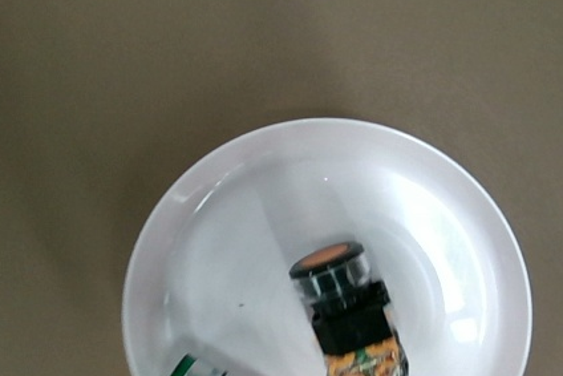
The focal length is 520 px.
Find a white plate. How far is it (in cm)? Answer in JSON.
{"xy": [288, 189], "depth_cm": 23.3}
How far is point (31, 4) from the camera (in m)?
0.22
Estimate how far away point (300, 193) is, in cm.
23.4
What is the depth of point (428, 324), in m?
0.25
